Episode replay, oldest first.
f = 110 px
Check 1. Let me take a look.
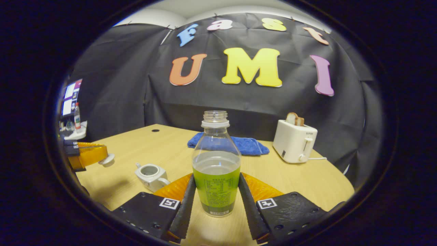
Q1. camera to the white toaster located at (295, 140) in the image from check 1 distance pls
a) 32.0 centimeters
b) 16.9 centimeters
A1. a

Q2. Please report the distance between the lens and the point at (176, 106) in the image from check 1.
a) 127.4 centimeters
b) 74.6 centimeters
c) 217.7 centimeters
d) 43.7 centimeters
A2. b

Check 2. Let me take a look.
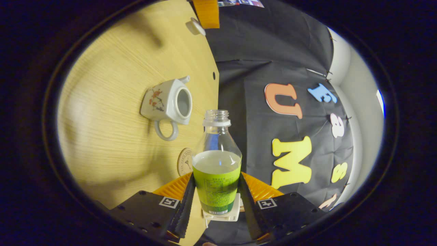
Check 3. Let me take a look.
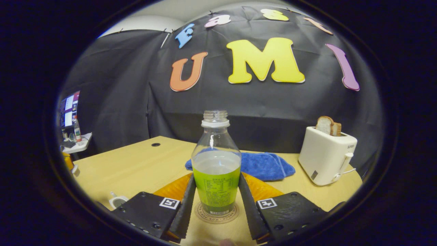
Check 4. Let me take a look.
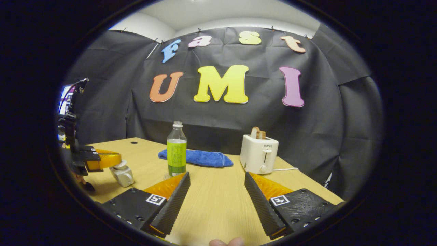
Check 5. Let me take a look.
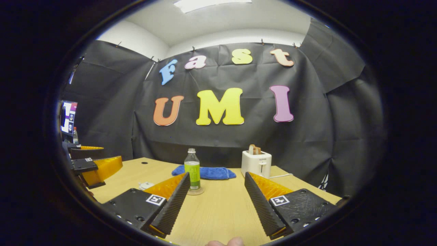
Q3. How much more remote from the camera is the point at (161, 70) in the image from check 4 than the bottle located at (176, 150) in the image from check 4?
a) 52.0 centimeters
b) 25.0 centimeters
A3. a

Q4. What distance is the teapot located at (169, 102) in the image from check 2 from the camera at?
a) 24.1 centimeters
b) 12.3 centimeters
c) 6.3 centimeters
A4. b

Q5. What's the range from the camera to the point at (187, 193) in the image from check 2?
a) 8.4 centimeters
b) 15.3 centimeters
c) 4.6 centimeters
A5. a

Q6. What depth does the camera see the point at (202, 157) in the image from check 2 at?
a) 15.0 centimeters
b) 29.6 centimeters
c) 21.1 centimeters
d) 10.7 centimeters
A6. d

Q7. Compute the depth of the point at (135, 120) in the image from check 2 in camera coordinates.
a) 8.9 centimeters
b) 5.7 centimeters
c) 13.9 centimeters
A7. c

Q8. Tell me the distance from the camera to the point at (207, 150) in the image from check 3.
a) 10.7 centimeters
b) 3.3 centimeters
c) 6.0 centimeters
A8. a

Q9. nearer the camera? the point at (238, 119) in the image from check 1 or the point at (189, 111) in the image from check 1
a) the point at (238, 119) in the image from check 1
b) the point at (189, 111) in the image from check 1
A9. a

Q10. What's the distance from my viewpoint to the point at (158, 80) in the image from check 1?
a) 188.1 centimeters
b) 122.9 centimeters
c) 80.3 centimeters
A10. c

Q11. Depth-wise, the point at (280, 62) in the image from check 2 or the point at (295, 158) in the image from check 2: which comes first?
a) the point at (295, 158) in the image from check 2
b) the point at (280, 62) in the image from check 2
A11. a

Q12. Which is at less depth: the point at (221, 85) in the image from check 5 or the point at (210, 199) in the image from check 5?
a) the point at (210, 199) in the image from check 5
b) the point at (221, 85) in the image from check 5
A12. a

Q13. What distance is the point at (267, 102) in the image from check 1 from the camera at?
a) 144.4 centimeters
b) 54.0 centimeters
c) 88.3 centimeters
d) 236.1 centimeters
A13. b

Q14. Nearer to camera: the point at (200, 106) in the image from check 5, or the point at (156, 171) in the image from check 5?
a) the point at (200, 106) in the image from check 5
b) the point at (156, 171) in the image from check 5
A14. b

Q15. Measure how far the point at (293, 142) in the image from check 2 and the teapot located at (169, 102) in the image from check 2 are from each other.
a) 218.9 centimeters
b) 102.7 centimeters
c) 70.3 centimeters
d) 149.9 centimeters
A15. c

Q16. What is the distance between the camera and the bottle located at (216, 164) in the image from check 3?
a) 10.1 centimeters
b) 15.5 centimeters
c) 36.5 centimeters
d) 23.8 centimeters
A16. a

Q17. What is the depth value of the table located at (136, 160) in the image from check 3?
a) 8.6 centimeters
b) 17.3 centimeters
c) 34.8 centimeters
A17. c

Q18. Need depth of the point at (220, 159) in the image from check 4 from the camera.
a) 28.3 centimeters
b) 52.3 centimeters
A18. b

